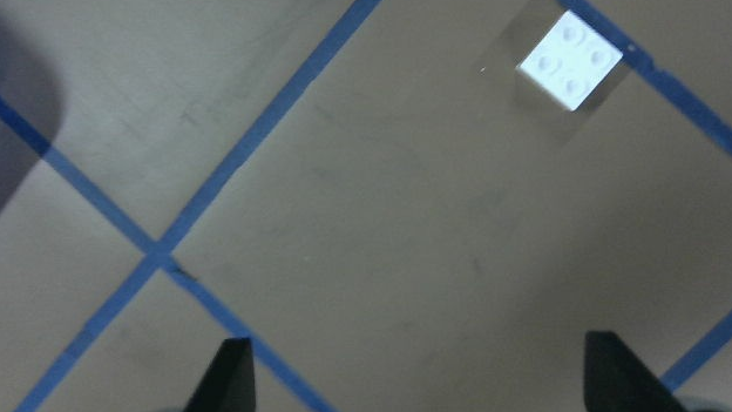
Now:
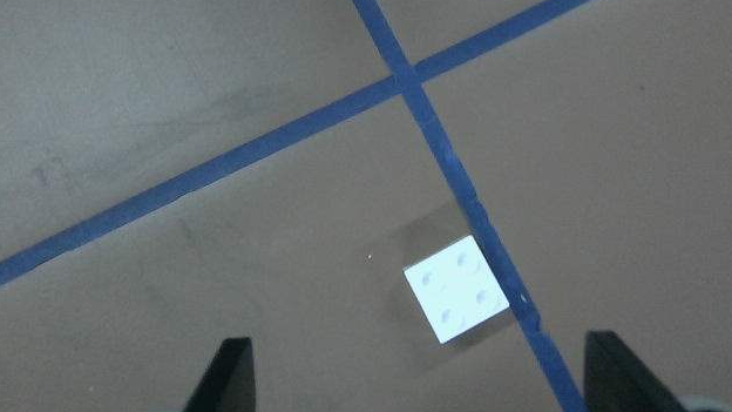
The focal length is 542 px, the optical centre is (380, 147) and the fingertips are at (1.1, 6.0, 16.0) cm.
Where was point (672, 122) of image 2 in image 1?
out of view
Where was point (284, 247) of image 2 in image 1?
[408, 92]
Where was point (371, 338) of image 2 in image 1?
[512, 132]
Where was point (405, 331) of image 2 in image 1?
[536, 116]
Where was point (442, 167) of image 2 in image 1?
out of view
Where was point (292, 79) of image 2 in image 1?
out of view
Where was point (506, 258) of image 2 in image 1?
[603, 20]
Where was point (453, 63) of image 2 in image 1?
out of view
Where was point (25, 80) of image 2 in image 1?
[137, 49]
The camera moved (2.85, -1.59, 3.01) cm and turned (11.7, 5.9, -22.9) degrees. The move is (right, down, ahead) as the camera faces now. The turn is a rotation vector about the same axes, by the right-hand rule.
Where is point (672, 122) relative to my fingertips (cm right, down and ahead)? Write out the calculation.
In image 1: out of view, so can't triangulate
Depth by eye ≈ 25.0 cm
Right of the camera = (x - centre x) * depth / focal length = (672 - 380) * 25.0 / 542 = 13.5 cm
Down from the camera = (y - centre y) * depth / focal length = (122 - 147) * 25.0 / 542 = -1.2 cm
Offset = (right, down, depth) - fingertips = (13.5, -1.2, 25.0) - (1.1, 6.0, 16.0) = (12.4, -7.2, 9.0) cm
If I closed now, would that point be between the fingertips? no
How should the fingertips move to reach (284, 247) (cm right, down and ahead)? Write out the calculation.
In image 1: (408, 92)
Lens distortion: small
Without the rotation = (408, 92) rotated by (-11.7, -5.9, 22.9) degrees = (351, 204)
Parallax in x = 351 - 284 = 67 px
Pixels from centre = 351 - 380 = -29 px
Depth = (focal length * move right - pixels from centre * move ahead) / parallax = (542 * 2.85 - (-29) * 3.01) / 67 = (1544.7 - (-87.29)) / 67 = 1631.99 / 67 = 24.4 cm
Right of the camera = (x - centre x) * depth / focal length = (284 - 380) * 24.4 / 542 = -4.3 cm
Down from the camera = (y - centre y) * depth / focal length = (247 - 147) * 24.4 / 542 = 4.5 cm
Offset = (right, down, depth) - fingertips = (-4.3, 4.5, 24.4) - (1.1, 6.0, 16.0) = (-5.4, -1.5, 8.4) cm
If I closed now, would that point be between the fingertips? no
